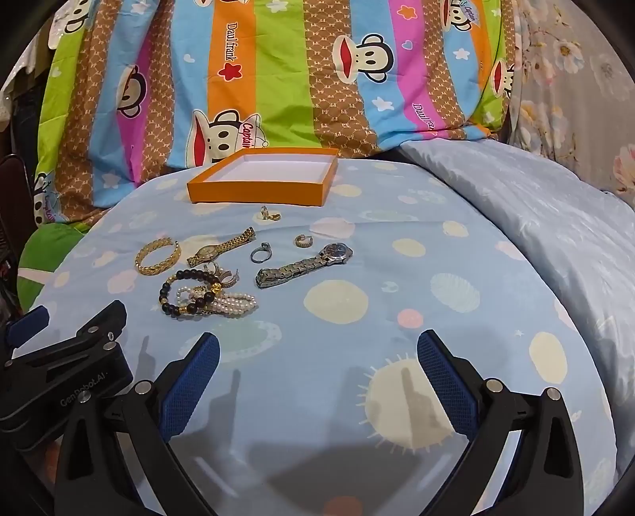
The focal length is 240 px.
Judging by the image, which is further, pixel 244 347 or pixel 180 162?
pixel 180 162

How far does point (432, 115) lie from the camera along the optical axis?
590mm

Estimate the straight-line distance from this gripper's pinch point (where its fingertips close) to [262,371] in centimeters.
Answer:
4.8

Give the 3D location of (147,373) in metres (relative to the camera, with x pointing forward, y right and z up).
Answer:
(0.131, -0.121, -0.075)

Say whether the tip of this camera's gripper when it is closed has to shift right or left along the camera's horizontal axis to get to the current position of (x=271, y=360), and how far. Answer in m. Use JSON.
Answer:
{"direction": "left", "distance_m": 0.032}

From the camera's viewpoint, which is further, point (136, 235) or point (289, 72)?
point (289, 72)

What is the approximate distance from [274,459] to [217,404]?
0.155 ft

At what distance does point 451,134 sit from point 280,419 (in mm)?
805

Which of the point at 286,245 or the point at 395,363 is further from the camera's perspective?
the point at 286,245

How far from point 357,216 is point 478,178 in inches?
10.22

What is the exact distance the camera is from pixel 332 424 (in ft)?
0.380

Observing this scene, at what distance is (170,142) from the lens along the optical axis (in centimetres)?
51.6

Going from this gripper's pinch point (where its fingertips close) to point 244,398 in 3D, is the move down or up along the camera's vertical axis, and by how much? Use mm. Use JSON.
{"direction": "down", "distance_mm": 41}

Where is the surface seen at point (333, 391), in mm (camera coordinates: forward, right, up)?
(132, 9, -73)

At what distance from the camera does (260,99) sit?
0.519 m

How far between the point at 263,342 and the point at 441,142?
2.082 feet

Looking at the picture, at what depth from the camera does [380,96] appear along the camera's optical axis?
56.9cm

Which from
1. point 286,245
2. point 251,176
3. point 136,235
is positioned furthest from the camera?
point 251,176

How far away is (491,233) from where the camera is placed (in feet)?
0.875

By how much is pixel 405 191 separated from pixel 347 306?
25.4cm

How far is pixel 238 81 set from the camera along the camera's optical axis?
49.3 cm

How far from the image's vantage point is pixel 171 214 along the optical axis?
30.7 cm

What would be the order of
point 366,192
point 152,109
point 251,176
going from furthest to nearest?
point 152,109 > point 251,176 > point 366,192

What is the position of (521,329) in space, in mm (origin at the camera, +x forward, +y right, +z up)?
(153, 173, -53)

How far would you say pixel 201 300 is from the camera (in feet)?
0.548

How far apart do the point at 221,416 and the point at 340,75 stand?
77.2 centimetres

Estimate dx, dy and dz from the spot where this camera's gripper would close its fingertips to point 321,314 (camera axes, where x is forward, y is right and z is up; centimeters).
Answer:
(4.7, 0.1, 0.2)
